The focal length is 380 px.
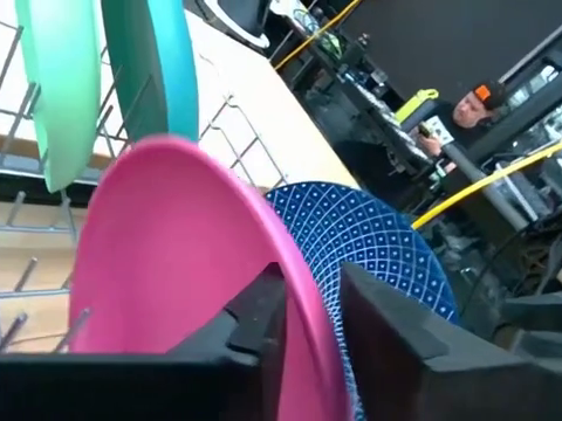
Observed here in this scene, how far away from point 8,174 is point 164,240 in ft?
0.940

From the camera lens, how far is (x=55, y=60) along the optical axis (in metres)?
0.195

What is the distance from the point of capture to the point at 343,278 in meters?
0.095

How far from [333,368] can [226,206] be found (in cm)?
6.7

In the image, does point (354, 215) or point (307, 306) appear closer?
point (307, 306)

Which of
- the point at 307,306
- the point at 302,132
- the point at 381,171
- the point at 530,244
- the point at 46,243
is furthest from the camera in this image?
the point at 381,171

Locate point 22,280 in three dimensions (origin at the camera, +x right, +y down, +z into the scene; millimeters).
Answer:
(-205, 55, 292)

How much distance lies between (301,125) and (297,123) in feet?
0.049

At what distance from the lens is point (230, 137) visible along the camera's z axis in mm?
752

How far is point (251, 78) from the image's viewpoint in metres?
1.089

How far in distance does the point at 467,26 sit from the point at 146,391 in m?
3.410

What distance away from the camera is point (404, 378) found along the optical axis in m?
0.061

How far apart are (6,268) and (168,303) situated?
0.222 m

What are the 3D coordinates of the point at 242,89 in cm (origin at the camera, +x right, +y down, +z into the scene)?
(-10.0, -31.6, 99.0)

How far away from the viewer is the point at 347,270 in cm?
9.6

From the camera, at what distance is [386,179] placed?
228.2 centimetres

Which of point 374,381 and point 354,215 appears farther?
point 354,215

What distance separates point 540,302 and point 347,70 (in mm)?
1988

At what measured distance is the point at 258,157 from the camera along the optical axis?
77.5cm

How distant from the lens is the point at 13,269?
307 millimetres

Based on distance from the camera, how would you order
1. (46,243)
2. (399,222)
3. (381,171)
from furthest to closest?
(381,171) > (46,243) > (399,222)

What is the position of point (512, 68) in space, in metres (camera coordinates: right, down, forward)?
(1.649, -1.015, 2.745)

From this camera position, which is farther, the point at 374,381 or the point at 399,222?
the point at 399,222
